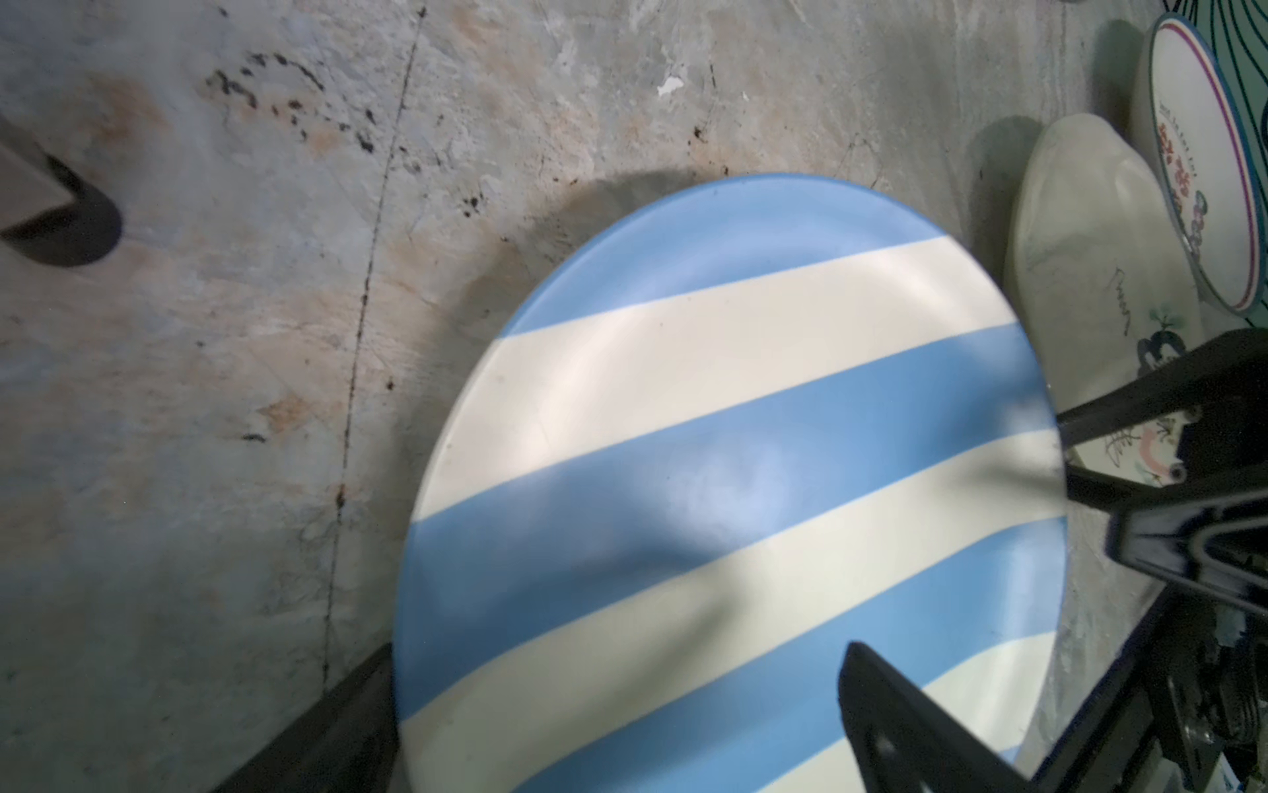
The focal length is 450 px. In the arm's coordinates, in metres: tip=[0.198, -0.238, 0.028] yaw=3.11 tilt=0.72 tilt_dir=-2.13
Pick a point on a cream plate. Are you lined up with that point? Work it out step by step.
Cream plate: pixel (1084, 275)
Where the gripper would land if it went straight down: (600, 644)
Error right in the image ≈ 0.302 m
Error up in the image ≈ 0.144 m
Image right, in the arm's axes = (cos(yaw), sin(yaw)) = (cos(3.11), sin(3.11)) = (-1.000, 0.032)
Image up, in the arm's axes = (-sin(yaw), cos(yaw)) = (-0.032, -1.000)
Move = error right × image right + error up × image up = 0.302 × (-1.000, 0.032) + 0.144 × (-0.032, -1.000) = (-0.307, -0.134) m
Goal = tip + move = (0.198, -0.238) + (-0.307, -0.134) = (-0.109, -0.372) m
Length of the move = √((-0.307)² + (-0.134)²) = 0.335 m
Lined up (within 0.02 m)? 0.335 ≥ 0.02, so no
